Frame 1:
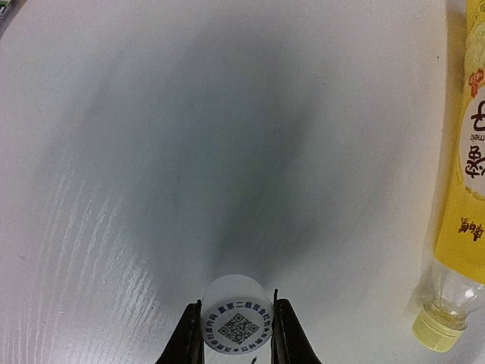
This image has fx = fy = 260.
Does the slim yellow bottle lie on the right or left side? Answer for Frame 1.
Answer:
right
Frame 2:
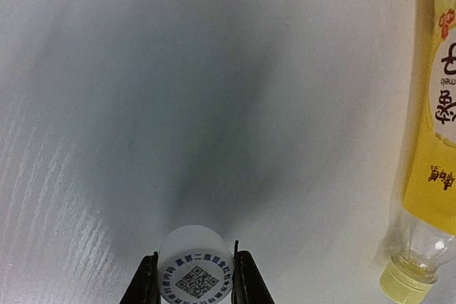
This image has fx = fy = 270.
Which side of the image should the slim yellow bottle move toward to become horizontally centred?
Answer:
left
